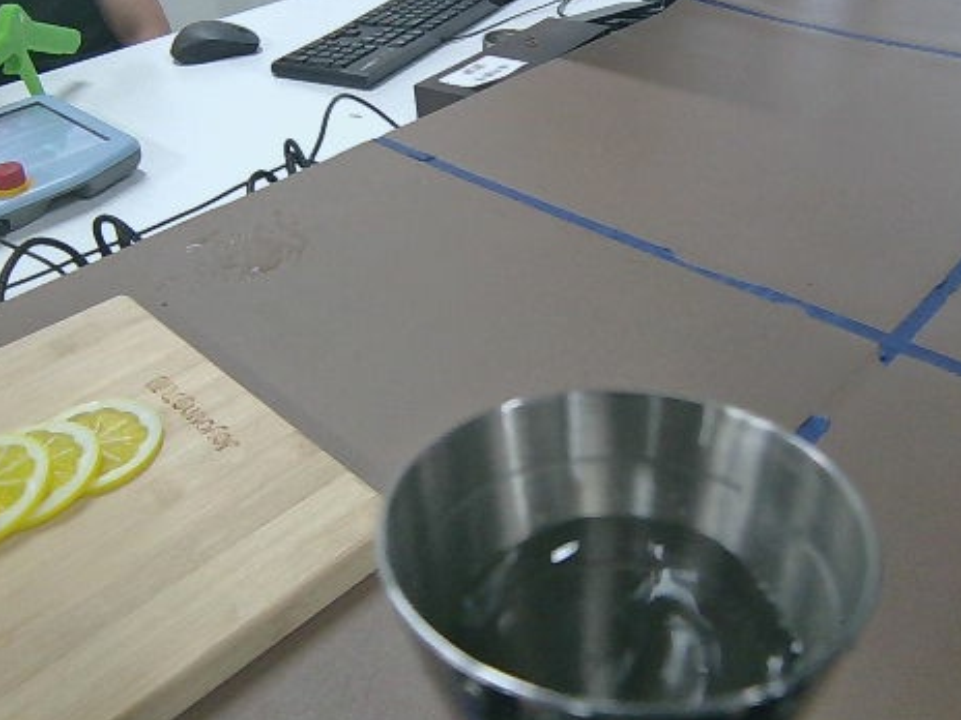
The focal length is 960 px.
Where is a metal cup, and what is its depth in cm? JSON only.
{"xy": [566, 634], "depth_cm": 16.2}
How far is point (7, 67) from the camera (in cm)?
102.4
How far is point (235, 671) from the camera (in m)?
0.329
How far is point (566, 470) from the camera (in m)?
0.173
